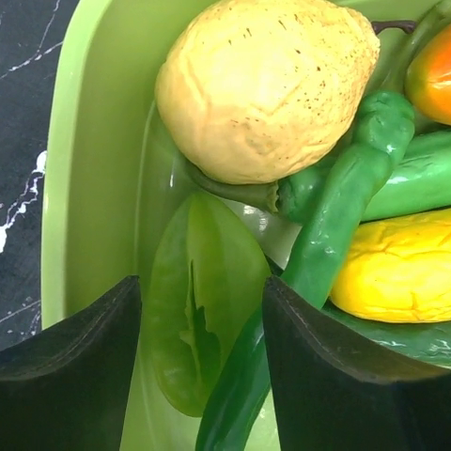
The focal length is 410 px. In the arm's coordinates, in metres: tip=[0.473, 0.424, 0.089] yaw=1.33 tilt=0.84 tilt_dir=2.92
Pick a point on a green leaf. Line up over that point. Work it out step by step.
Green leaf: pixel (196, 244)
Going straight down, the gripper lands at: (200, 279)
Error right in the picture ~ -0.001 m
Error up in the picture ~ 0.013 m
Picture right, in the arm's axes = (cos(yaw), sin(yaw)) = (cos(1.33), sin(1.33)) = (0.238, 0.971)
Picture up, in the arm's axes = (-sin(yaw), cos(yaw)) = (-0.971, 0.238)
Move = error right * picture right + error up * picture up = -0.001 * (0.238, 0.971) + 0.013 * (-0.971, 0.238) = (-0.013, 0.002) m
Target = tip + move = (0.473, 0.424) + (-0.013, 0.002) = (0.460, 0.426) m
Distance to move = sqrt((-0.013)**2 + 0.002**2) = 0.013 m
Lined up before the move (within 0.02 m)? 0.013 < 0.02, so yes
